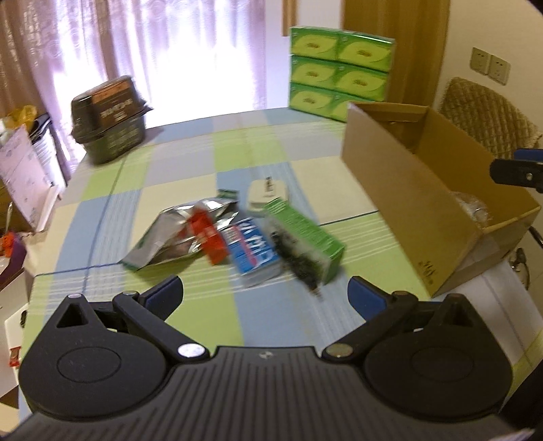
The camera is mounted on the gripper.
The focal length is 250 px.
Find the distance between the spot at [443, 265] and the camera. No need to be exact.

25 centimetres or so.

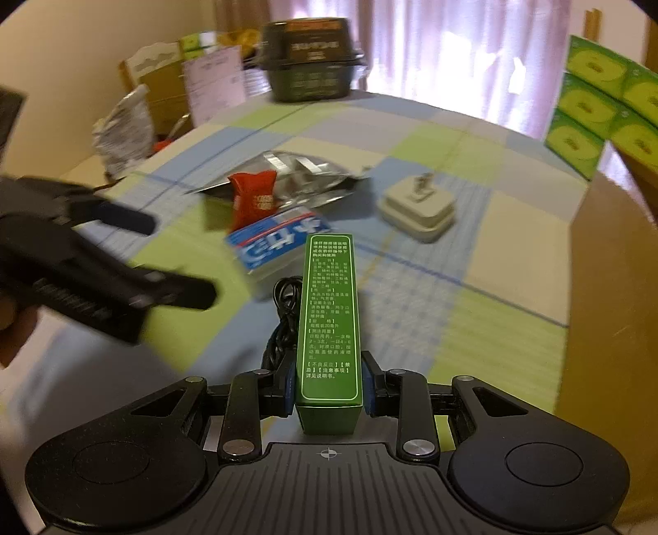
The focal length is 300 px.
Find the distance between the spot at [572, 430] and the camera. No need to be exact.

5 centimetres or so.

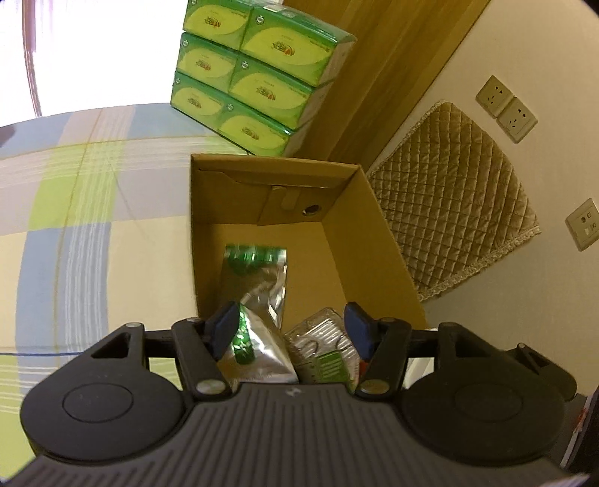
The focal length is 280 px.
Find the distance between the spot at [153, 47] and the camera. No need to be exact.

44 centimetres or so.

